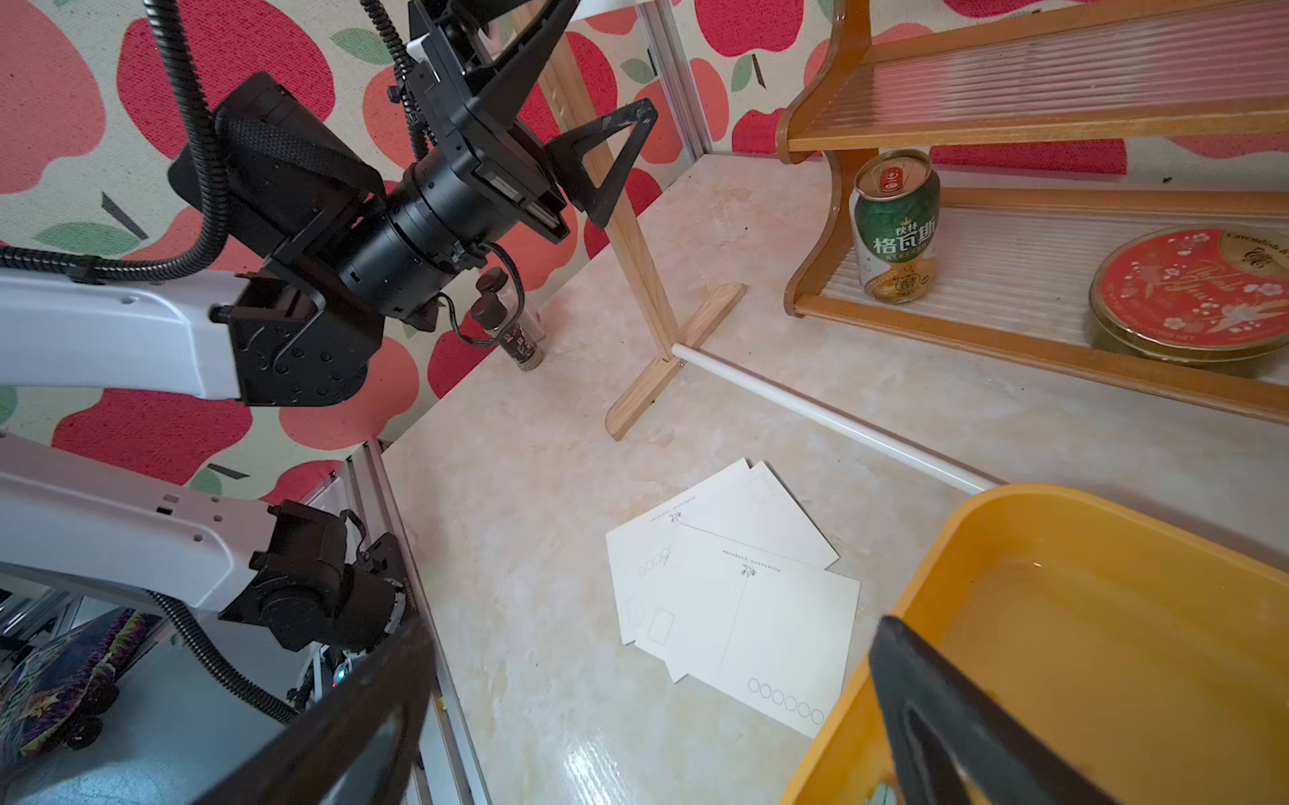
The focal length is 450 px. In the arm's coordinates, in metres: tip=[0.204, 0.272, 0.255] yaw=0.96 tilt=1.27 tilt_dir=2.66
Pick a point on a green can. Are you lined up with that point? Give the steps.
Green can: pixel (897, 182)
Going straight down, the gripper lands at: (800, 769)
Offset right in the picture ≈ 0.160 m
Offset up in the picture ≈ 0.324 m
Picture right, in the arm's axes = (cos(yaw), sin(yaw)) = (cos(0.96), sin(0.96)) = (0.574, 0.819)
Picture up, in the arm's axes = (-sin(yaw), cos(yaw)) = (-0.819, 0.574)
Move = offset right × picture right + offset up × picture up = 0.160 × (0.574, 0.819) + 0.324 × (-0.819, 0.574) = (-0.174, 0.317) m
New position = tip + move = (0.204, 0.272) + (-0.174, 0.317) = (0.030, 0.589) m
Distance to move = √((-0.174)² + 0.317²) = 0.362 m
Lined up (within 0.02 m)? 0.362 ≥ 0.02, so no
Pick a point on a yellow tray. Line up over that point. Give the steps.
Yellow tray: pixel (1116, 627)
Going straight down, the gripper lands at: (800, 769)
Offset right in the picture ≈ 0.167 m
Offset up in the picture ≈ 0.054 m
Picture right, in the arm's axes = (cos(yaw), sin(yaw)) = (cos(0.96), sin(0.96)) = (0.574, 0.819)
Picture up, in the arm's axes = (-sin(yaw), cos(yaw)) = (-0.819, 0.574)
Move = offset right × picture right + offset up × picture up = 0.167 × (0.574, 0.819) + 0.054 × (-0.819, 0.574) = (0.052, 0.168) m
New position = tip + move = (0.204, 0.272) + (0.052, 0.168) = (0.256, 0.440) m
Distance to move = √(0.052² + 0.168²) = 0.176 m
Lined up before the move (within 0.02 m)? 0.176 ≥ 0.02, so no
